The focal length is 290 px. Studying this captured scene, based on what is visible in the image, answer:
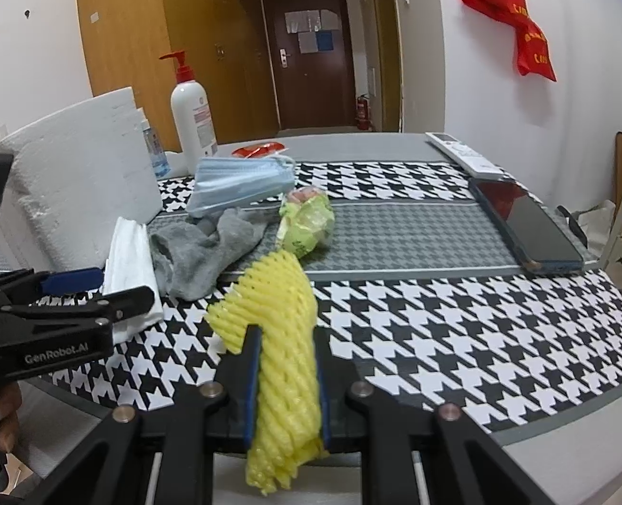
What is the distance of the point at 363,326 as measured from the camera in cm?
17.1

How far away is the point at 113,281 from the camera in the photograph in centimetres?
17.6

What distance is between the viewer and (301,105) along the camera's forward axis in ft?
11.524

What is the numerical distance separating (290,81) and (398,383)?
3931 mm

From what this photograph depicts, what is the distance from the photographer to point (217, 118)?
5.674 feet

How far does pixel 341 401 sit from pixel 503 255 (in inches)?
8.42

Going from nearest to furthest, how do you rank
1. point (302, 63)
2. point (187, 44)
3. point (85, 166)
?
point (85, 166) → point (187, 44) → point (302, 63)

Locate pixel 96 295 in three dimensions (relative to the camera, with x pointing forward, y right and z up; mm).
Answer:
(208, -192, -38)

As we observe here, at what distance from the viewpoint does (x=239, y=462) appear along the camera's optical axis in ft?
0.353

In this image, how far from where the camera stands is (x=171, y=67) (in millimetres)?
1128

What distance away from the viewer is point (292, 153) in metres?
0.447

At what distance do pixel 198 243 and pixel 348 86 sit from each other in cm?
380.4

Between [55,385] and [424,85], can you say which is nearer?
[55,385]

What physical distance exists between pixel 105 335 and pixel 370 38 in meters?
3.446

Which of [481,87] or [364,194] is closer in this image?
[364,194]

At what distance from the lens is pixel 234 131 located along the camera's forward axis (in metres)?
2.051

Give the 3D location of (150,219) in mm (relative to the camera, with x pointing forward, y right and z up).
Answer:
(308, -188, 40)

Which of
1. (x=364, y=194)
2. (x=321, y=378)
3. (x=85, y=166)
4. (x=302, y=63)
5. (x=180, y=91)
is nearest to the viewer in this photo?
(x=321, y=378)

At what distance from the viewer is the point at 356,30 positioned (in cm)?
284.5

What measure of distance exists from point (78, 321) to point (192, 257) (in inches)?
4.35

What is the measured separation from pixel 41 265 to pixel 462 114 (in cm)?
146.7

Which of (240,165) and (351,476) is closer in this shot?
(351,476)

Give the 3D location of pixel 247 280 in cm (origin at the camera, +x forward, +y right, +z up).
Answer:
(15.5, -3.4, -1.5)
